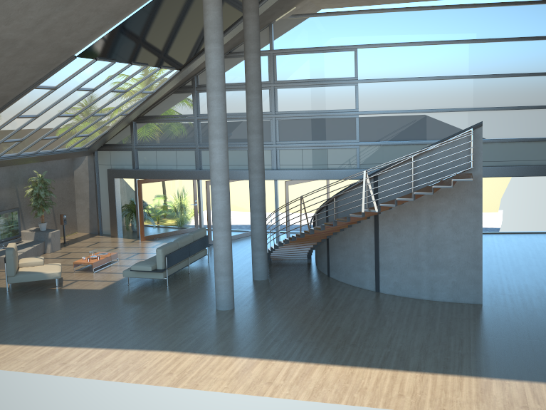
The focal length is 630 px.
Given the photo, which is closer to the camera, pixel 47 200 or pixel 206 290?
pixel 206 290

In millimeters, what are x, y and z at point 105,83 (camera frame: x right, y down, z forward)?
(-4130, -2976, 15449)

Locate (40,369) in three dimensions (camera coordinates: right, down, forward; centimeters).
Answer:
(-371, 260, 1022)

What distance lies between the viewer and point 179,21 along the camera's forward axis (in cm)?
1415

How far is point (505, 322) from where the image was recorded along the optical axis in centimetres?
1157

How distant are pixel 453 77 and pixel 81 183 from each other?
12.8 meters

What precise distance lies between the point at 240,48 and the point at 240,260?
6292 mm

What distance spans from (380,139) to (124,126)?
8.15m

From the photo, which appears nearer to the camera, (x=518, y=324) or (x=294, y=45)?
(x=518, y=324)

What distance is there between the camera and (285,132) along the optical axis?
18.5 m

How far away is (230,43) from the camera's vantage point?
17903 mm

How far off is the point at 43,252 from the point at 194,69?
23.2 ft

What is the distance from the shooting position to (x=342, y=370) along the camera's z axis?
31.9ft

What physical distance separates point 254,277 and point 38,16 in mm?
7534

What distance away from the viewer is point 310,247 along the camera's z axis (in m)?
15.5

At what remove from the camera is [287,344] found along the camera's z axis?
10.9 m

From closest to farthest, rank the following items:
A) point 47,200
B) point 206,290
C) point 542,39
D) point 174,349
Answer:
point 174,349, point 206,290, point 542,39, point 47,200

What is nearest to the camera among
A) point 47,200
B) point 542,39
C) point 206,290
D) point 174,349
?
point 174,349

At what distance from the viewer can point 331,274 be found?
49.5ft

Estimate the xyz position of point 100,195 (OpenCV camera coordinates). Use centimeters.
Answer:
(-587, -32, 2157)

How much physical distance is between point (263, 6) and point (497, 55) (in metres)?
6.56

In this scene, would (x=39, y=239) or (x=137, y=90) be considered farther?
(x=39, y=239)

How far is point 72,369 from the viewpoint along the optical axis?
10143 mm
